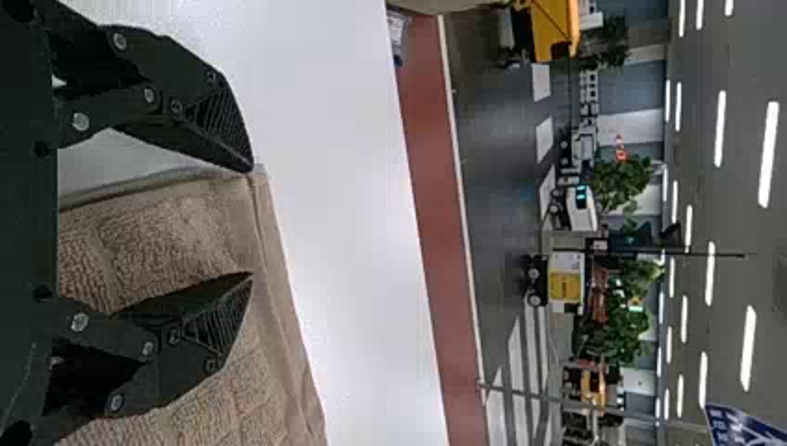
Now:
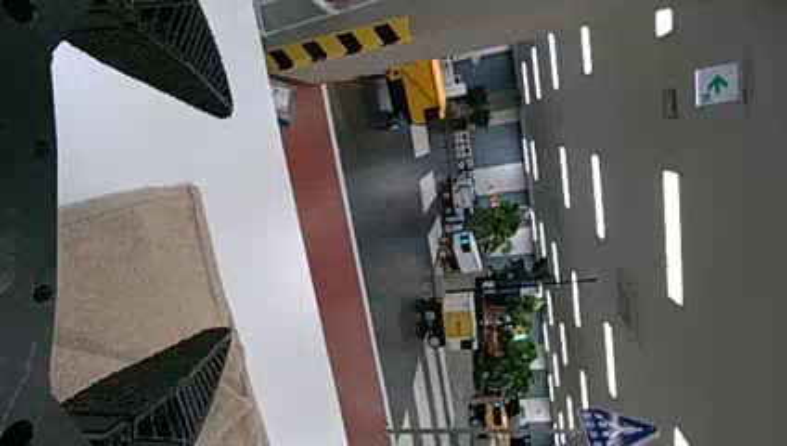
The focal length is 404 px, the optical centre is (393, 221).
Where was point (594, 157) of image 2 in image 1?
[772, 104]
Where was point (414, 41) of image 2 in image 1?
out of view
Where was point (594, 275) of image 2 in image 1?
[742, 251]
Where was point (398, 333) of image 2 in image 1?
[497, 288]
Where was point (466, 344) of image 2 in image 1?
[571, 308]
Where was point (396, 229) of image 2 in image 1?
[506, 179]
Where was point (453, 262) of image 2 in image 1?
[565, 219]
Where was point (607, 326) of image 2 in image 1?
[751, 311]
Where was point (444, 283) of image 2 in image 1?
[552, 240]
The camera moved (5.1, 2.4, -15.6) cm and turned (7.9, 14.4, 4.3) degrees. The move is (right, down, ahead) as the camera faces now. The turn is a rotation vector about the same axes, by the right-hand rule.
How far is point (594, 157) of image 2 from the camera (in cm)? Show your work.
Match in image 1: (772, 104)
Lens distortion: small
With the camera's turn undone = (772, 104) rotated by (-7.9, -14.4, -4.3) degrees = (602, 157)
Shift in x = 602 − 594 = 8 px, too small to triangulate
Estimated depth ≈ 601.4 cm
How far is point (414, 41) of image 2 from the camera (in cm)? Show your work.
Match in image 1: out of view, so can't triangulate
Estimated depth ≈ 204.5 cm
